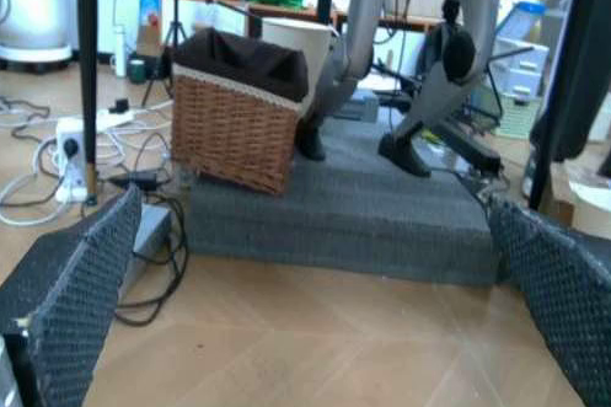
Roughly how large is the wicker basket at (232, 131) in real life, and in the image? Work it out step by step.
Physical size ≈ 28.5 cm
Edges: (174, 113), (291, 149)
Size in the image = √((291 − 174)² + (149 − 113)²) = 122 px
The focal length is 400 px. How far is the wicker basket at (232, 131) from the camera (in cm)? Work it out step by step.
Distance from the camera = focal length × physical size ÷ size in the image = 400 × 28.5 ÷ 122 = 93.4 cm
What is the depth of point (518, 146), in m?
1.98
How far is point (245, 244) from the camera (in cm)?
95.7
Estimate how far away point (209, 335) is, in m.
0.76
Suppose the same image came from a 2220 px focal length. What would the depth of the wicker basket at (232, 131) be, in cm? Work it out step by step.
Distance from the camera = focal length × physical size ÷ size in the image = 2220 × 28.5 ÷ 122 = 518.6 cm
